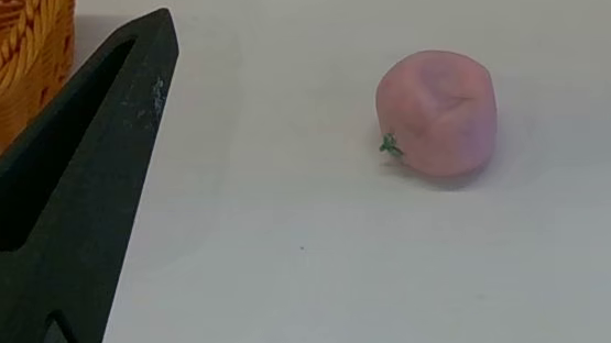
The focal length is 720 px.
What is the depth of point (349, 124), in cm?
42.8
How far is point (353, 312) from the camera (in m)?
0.337
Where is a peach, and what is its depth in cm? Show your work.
Pixel: (435, 99)
Edge pixels: (435, 51), (435, 176)
Span in pixels = 176 - 51 = 125 px
Physical span ≈ 6.8 cm
Distance from the camera = focal length · physical span / span in pixels = 720 · 6.8 / 125 = 39.2 cm
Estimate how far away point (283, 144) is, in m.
0.417
